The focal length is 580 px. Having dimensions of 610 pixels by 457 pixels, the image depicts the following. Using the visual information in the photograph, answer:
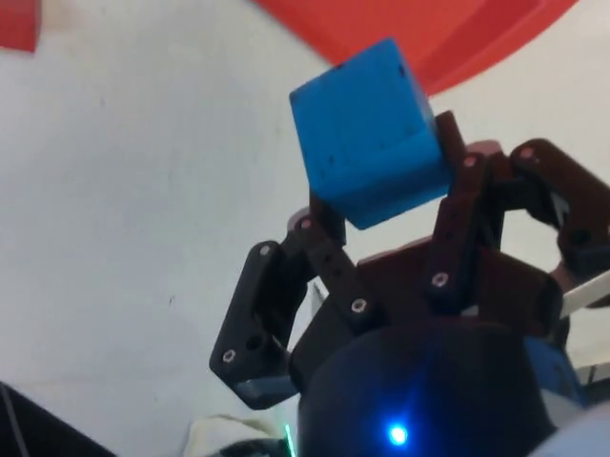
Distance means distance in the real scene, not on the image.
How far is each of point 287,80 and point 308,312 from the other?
31.5 centimetres

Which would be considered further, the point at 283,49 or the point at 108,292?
the point at 108,292

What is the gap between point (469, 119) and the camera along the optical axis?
0.51 m

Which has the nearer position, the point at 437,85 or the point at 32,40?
the point at 32,40

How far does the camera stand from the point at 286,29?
0.41 m

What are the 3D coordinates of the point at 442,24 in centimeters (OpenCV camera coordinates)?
(9.9, -15.6, 42.5)

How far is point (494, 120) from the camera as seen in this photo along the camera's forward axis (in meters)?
0.51

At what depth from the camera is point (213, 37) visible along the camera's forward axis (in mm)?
410

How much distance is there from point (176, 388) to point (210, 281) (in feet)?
0.74

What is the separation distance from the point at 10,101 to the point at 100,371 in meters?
0.38

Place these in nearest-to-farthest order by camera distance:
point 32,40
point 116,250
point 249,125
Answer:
point 32,40, point 249,125, point 116,250

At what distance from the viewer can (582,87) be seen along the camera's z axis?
49.6 cm

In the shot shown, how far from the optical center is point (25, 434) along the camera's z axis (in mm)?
729

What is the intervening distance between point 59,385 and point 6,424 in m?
0.07

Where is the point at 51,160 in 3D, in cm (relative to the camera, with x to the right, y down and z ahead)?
(-20.2, -6.2, 46.3)

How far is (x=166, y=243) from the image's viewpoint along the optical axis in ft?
1.83

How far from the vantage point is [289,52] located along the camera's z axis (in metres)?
0.43

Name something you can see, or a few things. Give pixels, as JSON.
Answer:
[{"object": "block", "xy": [371, 133]}]
